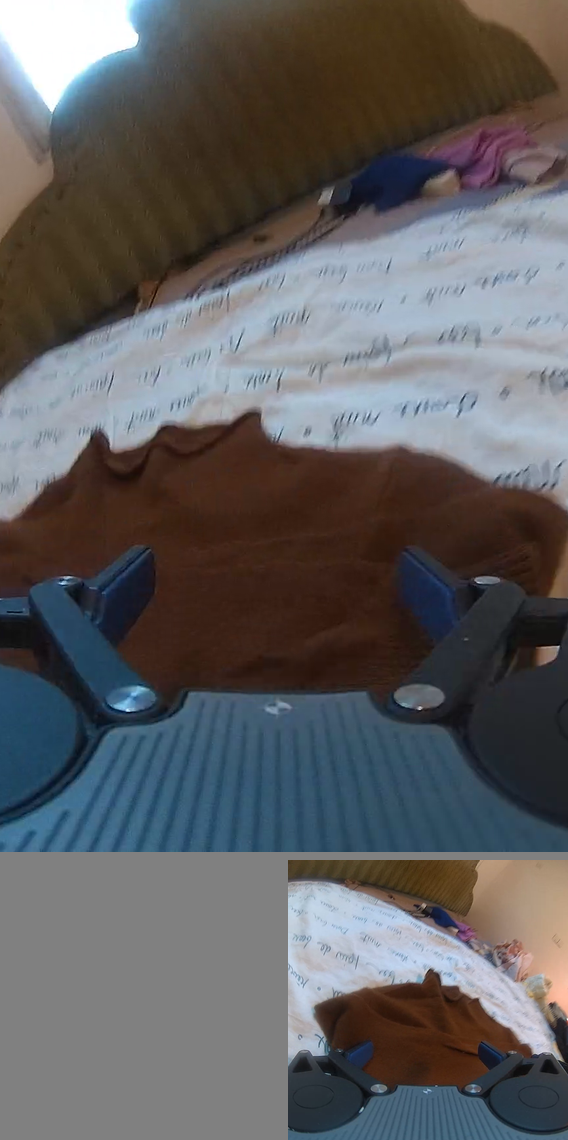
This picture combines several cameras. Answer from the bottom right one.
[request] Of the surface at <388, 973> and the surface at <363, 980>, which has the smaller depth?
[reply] surface at <363, 980>
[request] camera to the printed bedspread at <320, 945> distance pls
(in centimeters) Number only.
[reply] 18.1
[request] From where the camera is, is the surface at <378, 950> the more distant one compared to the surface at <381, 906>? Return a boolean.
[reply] false
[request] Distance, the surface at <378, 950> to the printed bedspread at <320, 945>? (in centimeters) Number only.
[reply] 10.1
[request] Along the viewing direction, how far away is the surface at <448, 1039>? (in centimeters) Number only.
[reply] 21.1
